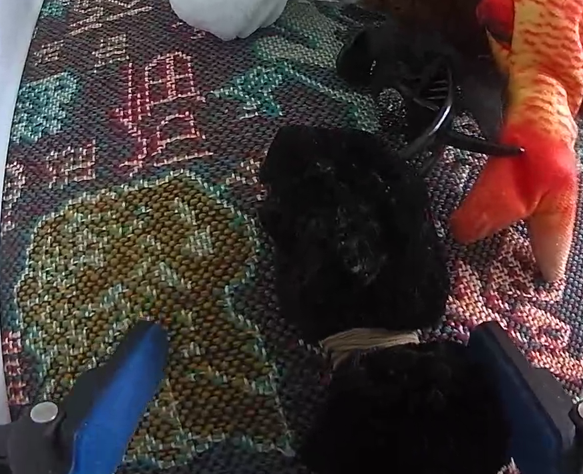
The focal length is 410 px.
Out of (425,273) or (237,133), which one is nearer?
(425,273)

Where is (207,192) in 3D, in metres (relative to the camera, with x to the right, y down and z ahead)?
(-0.030, -0.016, 0.145)

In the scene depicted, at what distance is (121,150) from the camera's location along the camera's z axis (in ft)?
0.49

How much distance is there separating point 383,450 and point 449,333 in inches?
2.16

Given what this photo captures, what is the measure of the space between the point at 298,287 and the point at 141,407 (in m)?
0.05

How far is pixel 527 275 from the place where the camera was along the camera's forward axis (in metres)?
0.14

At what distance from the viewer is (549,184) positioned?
12.0 centimetres

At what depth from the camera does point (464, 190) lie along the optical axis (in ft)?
0.50

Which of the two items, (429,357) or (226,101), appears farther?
(226,101)

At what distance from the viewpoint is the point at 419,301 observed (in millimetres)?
106

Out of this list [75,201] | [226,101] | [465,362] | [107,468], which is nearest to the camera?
[107,468]

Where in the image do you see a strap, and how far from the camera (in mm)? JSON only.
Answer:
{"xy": [403, 69], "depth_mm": 136}

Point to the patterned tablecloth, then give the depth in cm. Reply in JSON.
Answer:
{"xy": [136, 249], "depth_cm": 13.5}

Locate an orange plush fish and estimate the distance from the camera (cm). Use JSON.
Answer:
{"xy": [537, 22], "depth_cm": 11.2}

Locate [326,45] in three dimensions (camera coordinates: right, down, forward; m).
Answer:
(0.016, -0.091, 0.180)

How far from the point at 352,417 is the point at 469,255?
3.14 inches

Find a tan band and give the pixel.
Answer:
(370, 342)

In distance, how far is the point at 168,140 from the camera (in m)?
0.15

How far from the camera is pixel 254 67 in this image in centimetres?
17.1

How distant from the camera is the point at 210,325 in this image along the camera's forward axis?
127mm

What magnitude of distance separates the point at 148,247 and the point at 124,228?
0.01m
